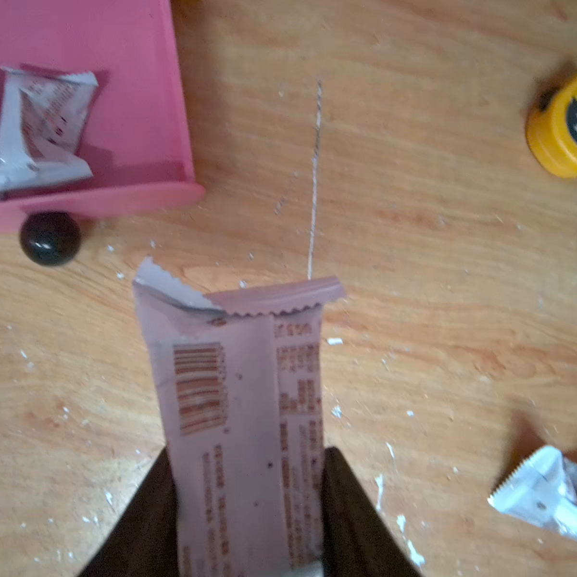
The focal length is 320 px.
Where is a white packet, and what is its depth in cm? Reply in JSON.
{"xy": [45, 103], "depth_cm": 19.0}
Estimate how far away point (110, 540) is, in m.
0.06
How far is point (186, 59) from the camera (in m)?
0.22
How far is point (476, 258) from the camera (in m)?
0.23
